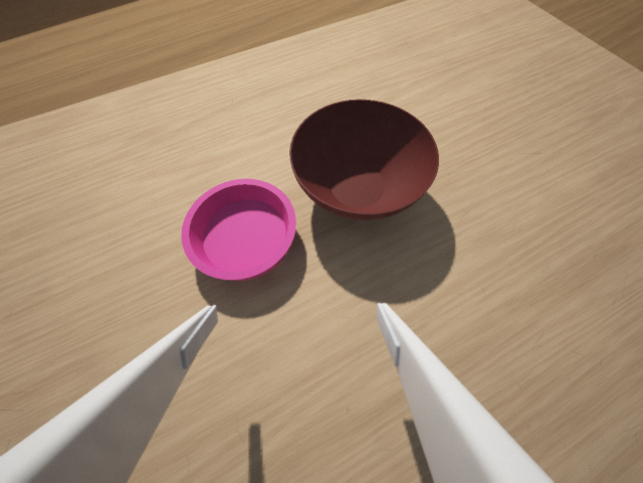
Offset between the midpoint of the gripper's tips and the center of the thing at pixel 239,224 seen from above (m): 0.067 metres
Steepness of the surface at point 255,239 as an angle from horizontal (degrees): 0°
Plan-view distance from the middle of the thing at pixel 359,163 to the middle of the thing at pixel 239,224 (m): 0.083 metres
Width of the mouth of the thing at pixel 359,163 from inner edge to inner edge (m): 0.084 metres
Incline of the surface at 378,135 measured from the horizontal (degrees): 51°
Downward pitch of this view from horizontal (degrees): 65°
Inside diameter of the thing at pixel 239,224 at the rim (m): 0.058 metres
